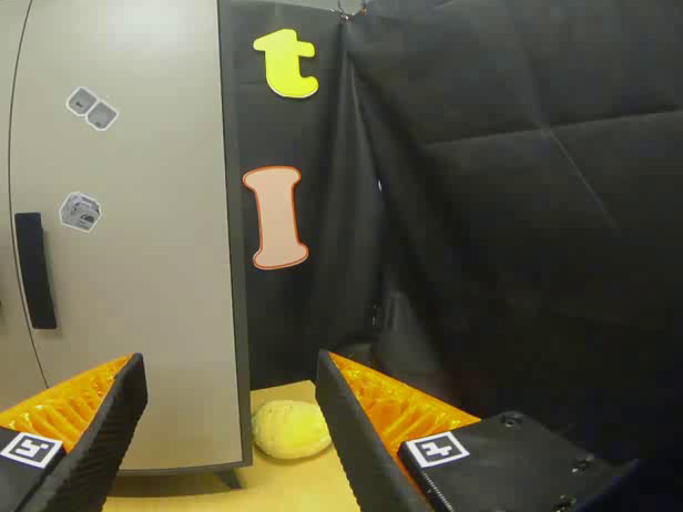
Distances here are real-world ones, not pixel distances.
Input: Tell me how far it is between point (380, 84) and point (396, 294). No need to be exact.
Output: About 697 millimeters.
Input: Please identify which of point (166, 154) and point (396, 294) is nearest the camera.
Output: Point (166, 154).
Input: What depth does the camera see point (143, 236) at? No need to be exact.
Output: About 330 millimeters.
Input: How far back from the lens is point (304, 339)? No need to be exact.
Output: About 1072 millimeters.
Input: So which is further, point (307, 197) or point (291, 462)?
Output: Point (307, 197).
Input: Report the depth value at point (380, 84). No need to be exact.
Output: About 922 millimeters.
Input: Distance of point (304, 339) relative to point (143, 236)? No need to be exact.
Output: About 812 millimeters.
